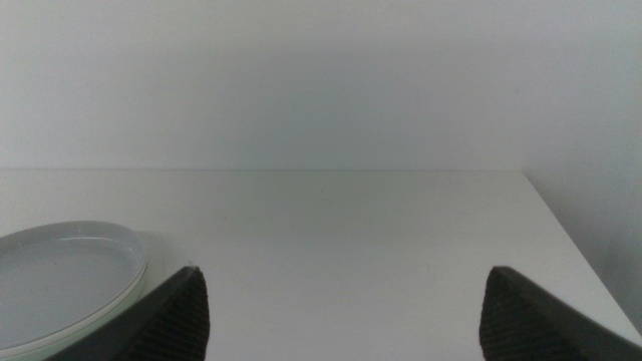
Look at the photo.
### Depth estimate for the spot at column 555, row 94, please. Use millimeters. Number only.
585

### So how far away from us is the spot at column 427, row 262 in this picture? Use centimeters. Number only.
44.9

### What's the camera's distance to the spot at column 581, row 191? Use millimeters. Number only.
636

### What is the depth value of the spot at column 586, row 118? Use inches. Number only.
23.4

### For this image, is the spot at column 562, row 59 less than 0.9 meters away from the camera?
yes

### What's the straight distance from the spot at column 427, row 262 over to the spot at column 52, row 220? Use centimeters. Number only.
43.3

